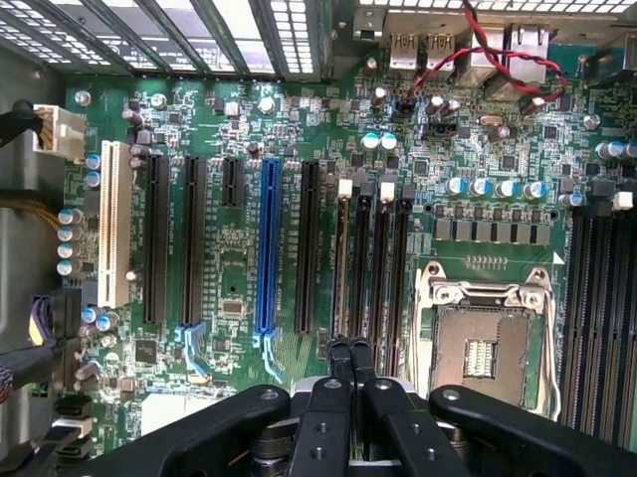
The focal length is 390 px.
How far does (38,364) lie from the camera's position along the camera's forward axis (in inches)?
6.13

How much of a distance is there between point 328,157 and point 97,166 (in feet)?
0.400

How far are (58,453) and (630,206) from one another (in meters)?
0.322

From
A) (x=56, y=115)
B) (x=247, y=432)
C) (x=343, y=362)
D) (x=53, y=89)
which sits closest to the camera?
(x=247, y=432)

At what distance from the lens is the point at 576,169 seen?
0.668ft

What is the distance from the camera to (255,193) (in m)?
0.210

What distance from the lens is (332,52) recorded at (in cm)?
19.1

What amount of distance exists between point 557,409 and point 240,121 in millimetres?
227

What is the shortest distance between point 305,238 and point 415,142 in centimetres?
7.7

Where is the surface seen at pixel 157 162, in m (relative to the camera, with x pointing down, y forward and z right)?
(-0.042, 0.201, -0.082)

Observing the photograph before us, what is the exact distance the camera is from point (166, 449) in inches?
3.05

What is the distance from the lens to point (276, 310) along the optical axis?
0.213 meters

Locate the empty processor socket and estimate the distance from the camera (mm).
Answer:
(483, 338), 208 mm

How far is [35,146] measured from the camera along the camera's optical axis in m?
0.187

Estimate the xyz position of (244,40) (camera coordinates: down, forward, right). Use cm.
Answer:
(-8.6, 16.5, -3.1)

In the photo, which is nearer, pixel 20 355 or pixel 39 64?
pixel 20 355

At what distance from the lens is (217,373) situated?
0.216 metres

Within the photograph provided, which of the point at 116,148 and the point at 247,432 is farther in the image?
the point at 116,148
